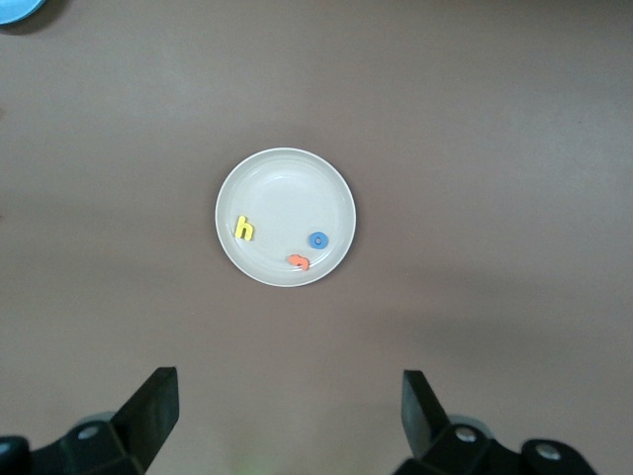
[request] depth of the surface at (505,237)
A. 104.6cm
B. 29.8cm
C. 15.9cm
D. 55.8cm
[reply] D.
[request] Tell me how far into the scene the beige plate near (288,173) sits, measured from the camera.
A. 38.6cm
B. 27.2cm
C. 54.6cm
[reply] C.
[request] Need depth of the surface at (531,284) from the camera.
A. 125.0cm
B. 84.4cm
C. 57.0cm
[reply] C.
